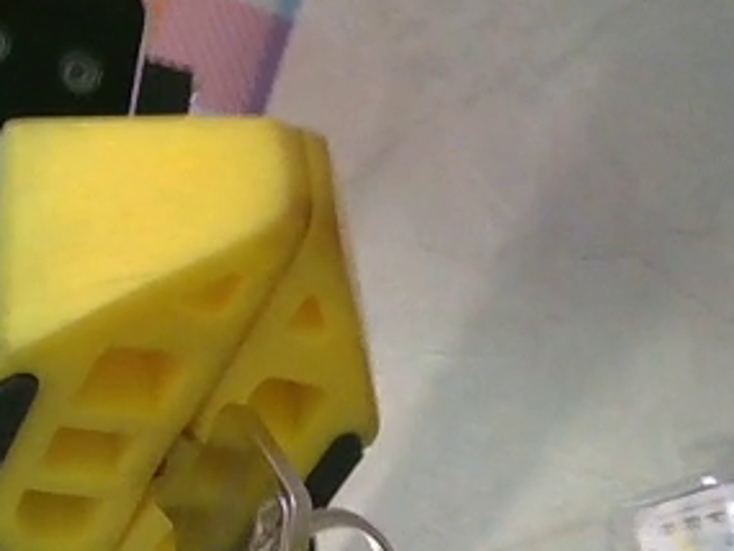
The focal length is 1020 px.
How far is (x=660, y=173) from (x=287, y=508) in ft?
1.170

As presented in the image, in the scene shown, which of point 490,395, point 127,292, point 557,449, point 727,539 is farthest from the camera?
point 490,395

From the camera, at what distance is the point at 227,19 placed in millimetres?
761

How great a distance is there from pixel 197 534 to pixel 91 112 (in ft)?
0.329

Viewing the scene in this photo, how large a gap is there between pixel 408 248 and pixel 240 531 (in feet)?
1.464

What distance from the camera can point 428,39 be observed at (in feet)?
1.918

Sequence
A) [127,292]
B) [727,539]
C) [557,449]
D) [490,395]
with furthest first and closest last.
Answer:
[490,395]
[557,449]
[727,539]
[127,292]

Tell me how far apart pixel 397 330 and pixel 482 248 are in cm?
6.9

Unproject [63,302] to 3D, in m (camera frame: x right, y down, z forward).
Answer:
(-0.032, 0.003, 0.103)

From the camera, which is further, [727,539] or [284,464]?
[727,539]

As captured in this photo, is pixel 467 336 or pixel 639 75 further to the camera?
pixel 467 336

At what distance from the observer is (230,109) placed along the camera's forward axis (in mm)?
778

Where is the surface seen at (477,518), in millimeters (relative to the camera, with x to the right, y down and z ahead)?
(49, 110, 460)

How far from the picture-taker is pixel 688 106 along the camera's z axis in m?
0.426

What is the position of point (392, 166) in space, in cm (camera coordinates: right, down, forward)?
(1.3, -6.2, 58.2)

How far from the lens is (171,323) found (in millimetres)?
106

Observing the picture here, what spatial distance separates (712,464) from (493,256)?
6.16 inches

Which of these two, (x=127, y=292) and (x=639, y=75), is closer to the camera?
(x=127, y=292)

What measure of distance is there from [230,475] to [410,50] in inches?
20.04

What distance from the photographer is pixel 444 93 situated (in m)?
0.560

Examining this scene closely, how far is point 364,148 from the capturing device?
0.612m

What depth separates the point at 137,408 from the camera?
0.112m

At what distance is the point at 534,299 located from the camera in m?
0.467
